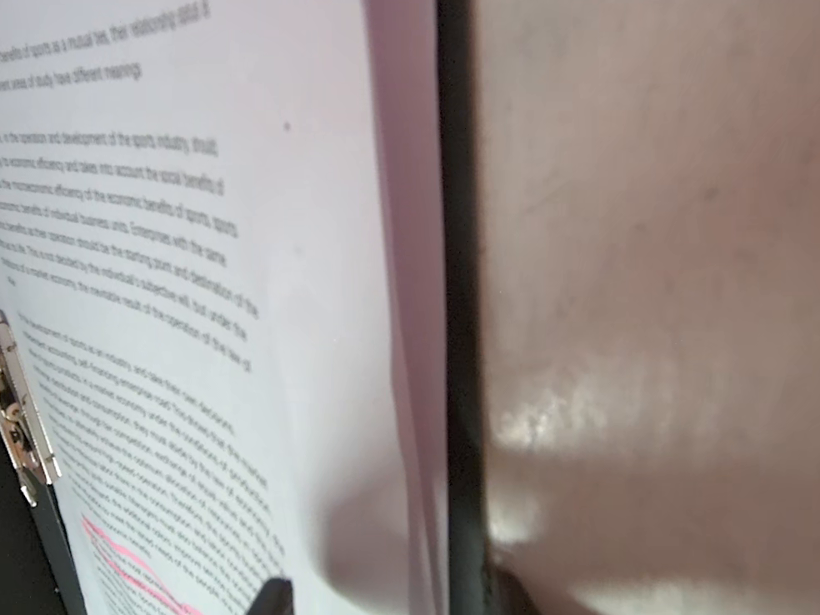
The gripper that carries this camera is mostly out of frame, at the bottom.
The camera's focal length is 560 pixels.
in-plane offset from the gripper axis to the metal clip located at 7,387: Left by 0.153 meters / down by 0.051 meters.
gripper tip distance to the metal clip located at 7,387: 0.206 meters.
